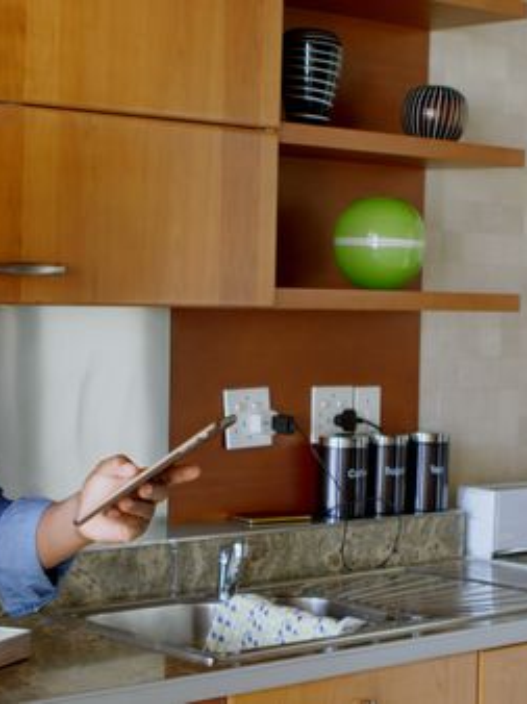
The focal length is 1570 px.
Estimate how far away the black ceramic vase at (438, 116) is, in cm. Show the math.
Edge pixels: (401, 111), (468, 111)
True size ≈ 14.7 cm
Size in pixels = 468 − 401 = 67 px
Distance = focal length × true size ÷ size in pixels = 1570 × 14.7 ÷ 67 = 344.5 cm
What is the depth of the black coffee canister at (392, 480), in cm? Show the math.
Edge pixels: (390, 435), (388, 516)
True size ≈ 18.1 cm
Size in pixels = √((390 − 388)² + (516 − 435)²) = 81 px
Distance = focal length × true size ÷ size in pixels = 1570 × 18.1 ÷ 81 = 350.8 cm
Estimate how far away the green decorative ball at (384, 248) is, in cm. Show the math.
Edge pixels: (332, 242), (425, 242)
True size ≈ 19.8 cm
Size in pixels = 425 − 332 = 93 px
Distance = focal length × true size ÷ size in pixels = 1570 × 19.8 ÷ 93 = 334.3 cm
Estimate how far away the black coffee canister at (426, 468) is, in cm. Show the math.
Edge pixels: (429, 431), (428, 512)
True size ≈ 18.5 cm
Size in pixels = √((429 − 428)² + (512 − 431)²) = 81 px
Distance = focal length × true size ÷ size in pixels = 1570 × 18.5 ÷ 81 = 358.6 cm
